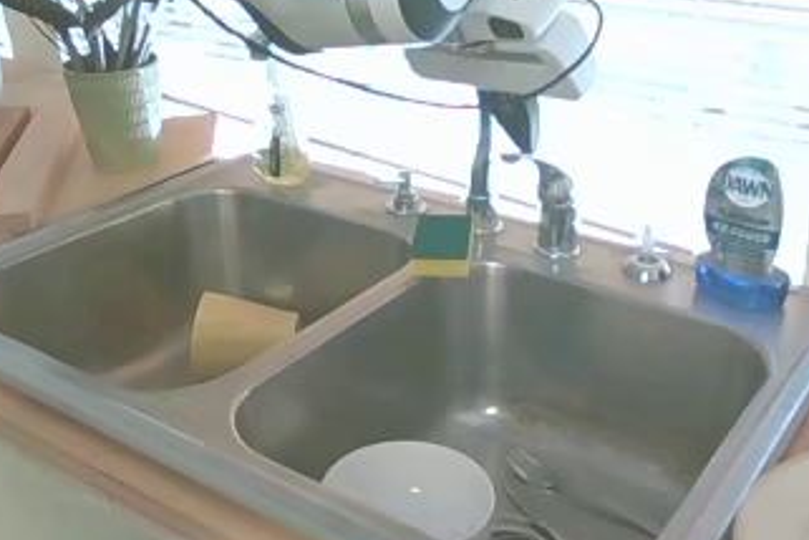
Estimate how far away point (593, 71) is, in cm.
86.4
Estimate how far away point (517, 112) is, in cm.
93.8
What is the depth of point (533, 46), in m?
0.825
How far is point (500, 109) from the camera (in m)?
0.952
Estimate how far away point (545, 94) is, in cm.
87.9
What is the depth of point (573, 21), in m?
0.839
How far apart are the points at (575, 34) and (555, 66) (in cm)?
3.5
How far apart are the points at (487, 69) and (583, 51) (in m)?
0.096
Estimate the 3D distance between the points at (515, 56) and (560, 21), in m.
0.054
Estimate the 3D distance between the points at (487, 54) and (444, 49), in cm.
5.2
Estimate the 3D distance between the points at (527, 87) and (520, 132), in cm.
8.3
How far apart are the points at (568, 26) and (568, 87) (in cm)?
5.1
